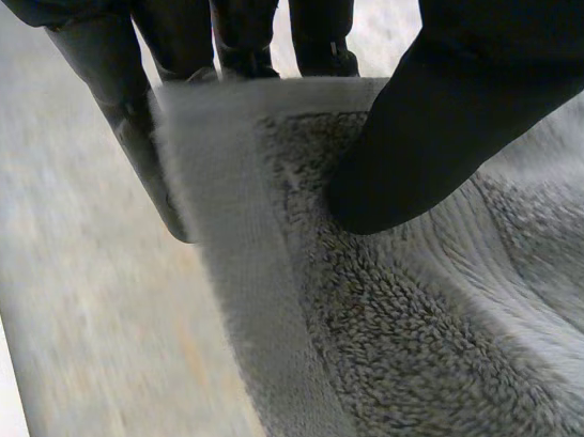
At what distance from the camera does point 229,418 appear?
0.528 metres
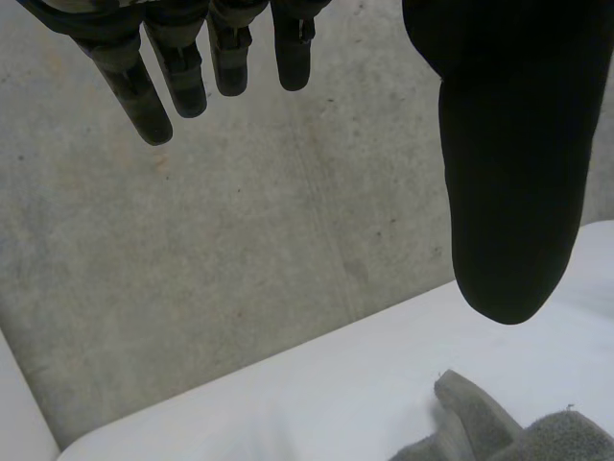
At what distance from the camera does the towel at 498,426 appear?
0.361 metres
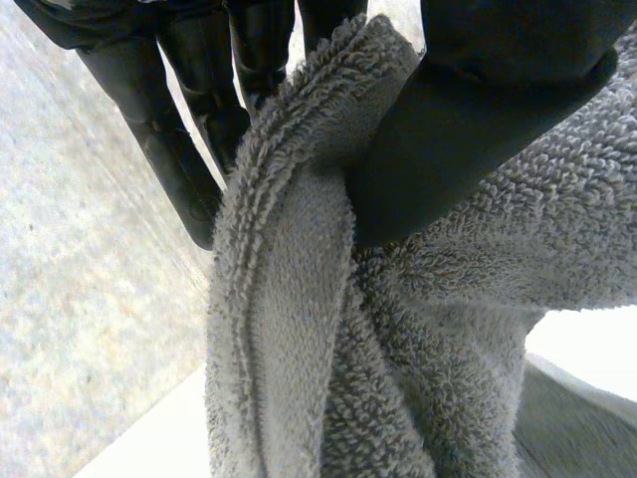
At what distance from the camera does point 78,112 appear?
0.560 metres
